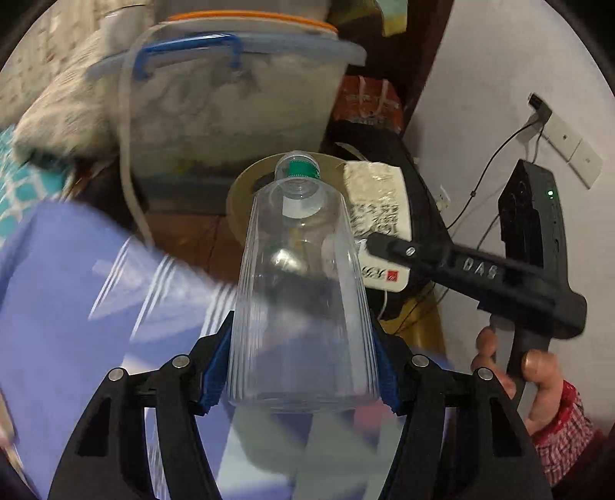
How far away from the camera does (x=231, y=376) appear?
77 mm

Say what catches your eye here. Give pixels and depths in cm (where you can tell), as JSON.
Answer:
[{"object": "black bag", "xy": [384, 154], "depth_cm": 69.5}, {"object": "clear storage box", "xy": [231, 96]}, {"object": "lilac cloth", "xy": [77, 289]}, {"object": "beige bin", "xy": [238, 192], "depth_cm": 27.7}, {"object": "clear plastic bottle", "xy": [304, 289]}]

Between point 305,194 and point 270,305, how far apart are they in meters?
0.07

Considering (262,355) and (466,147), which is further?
(466,147)

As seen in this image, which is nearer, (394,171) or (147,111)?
(394,171)

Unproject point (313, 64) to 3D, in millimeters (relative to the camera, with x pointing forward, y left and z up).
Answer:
(245, -16, 267)

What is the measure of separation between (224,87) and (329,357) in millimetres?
348

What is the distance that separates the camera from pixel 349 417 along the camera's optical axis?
13.2cm

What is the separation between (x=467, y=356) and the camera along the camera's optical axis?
1.984ft

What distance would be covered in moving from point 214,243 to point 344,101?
0.84 m

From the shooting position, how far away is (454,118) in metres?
0.63

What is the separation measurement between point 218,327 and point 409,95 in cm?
118.3

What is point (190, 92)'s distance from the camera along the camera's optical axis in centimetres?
25.2

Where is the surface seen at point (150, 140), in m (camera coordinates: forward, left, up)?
(0.310, 0.262, 0.204)

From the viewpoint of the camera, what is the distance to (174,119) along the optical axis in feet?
0.94

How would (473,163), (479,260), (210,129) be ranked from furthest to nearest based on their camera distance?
(473,163), (210,129), (479,260)

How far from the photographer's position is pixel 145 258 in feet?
0.60

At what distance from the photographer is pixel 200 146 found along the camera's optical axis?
1.119ft
